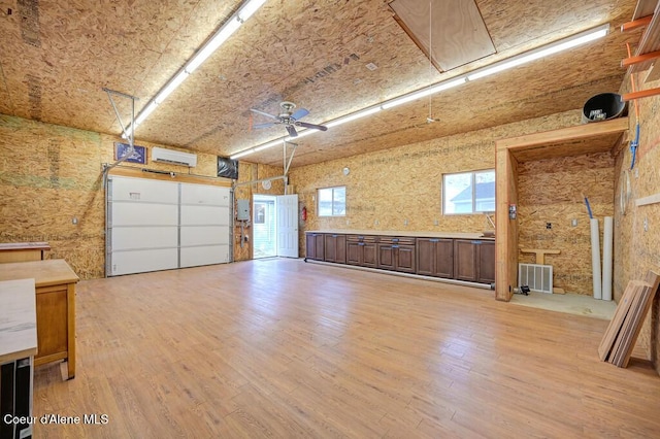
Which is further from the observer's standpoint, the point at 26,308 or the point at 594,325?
the point at 594,325

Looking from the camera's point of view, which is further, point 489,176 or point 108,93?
point 489,176

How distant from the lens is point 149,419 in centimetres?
180

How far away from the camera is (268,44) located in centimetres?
305

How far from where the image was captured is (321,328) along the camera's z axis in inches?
130

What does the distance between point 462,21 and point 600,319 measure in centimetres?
403

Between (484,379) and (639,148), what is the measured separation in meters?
3.14

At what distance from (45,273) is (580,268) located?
7.39 meters

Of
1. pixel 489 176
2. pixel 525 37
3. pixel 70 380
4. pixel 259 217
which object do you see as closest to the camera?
pixel 70 380

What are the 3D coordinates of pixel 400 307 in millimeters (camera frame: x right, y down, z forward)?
(1051, 1312, 4070)

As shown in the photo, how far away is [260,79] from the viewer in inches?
149

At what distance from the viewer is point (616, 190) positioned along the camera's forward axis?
14.4 feet

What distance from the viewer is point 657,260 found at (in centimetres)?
247

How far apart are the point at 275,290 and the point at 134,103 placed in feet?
13.4

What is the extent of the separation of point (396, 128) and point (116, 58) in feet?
15.4

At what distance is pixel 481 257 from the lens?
205 inches

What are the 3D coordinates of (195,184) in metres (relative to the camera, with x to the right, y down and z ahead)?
(-3.85, -0.99, 7.83)

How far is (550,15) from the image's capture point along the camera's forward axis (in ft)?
8.71

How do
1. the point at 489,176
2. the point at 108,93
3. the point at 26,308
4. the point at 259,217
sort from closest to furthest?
the point at 26,308 → the point at 108,93 → the point at 489,176 → the point at 259,217

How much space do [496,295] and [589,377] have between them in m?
2.28

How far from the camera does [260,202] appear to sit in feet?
37.1

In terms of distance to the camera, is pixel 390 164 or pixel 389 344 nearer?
pixel 389 344

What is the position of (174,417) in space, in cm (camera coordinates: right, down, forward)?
(-103, 132, 182)
